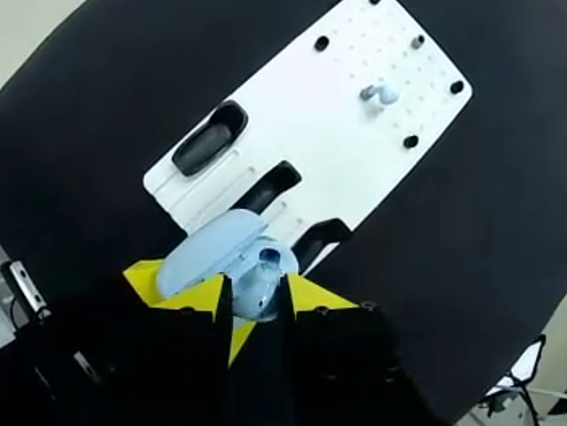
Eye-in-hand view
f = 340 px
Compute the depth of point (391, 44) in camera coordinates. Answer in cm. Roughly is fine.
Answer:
In camera coordinates, point (391, 44) has a depth of 29 centimeters.
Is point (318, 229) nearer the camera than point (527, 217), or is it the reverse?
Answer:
In the depth comparison of point (318, 229) and point (527, 217), the closer one is point (318, 229).
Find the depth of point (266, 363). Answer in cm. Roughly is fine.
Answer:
The estimated depth of point (266, 363) from the camera is 30 centimeters.
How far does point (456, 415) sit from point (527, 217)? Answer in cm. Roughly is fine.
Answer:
The distance of point (527, 217) from point (456, 415) is about 25 centimeters.
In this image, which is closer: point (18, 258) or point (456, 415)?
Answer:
Of point (18, 258) and point (456, 415), the shallower in depth is point (18, 258).
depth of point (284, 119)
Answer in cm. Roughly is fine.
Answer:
Point (284, 119) lies at roughly 28 centimeters from the camera.
